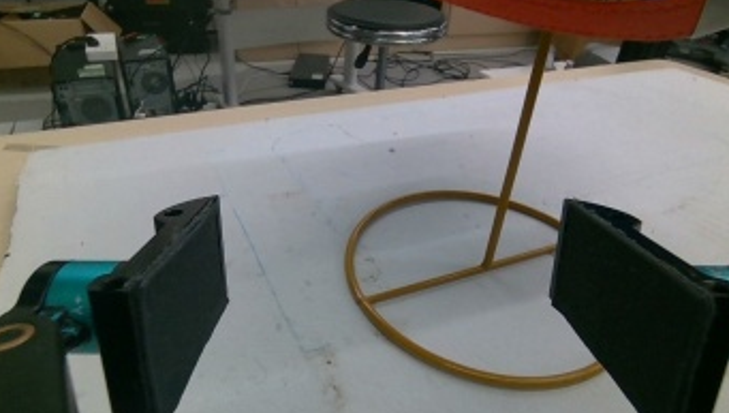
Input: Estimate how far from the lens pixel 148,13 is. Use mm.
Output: about 2496 mm
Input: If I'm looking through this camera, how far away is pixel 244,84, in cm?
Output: about 234.4 cm
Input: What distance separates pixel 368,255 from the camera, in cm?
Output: about 28.5 cm
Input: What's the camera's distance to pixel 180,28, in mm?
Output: about 2568 mm
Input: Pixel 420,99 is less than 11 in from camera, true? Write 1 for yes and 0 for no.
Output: 0
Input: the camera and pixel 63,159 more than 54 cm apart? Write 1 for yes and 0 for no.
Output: 0
